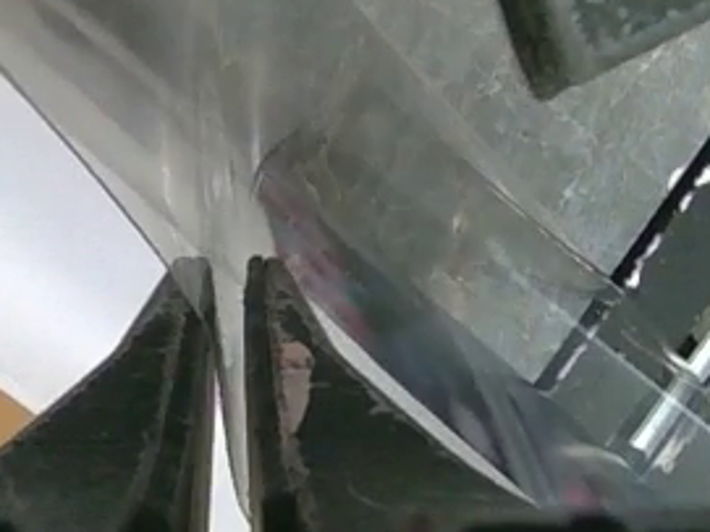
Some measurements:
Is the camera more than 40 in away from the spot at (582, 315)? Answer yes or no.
No.
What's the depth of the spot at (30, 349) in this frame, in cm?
40.0
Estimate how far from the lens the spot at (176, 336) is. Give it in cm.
10.9
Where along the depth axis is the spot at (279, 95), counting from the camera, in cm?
39.4
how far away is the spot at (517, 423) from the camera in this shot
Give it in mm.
473
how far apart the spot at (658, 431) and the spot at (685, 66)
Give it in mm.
153
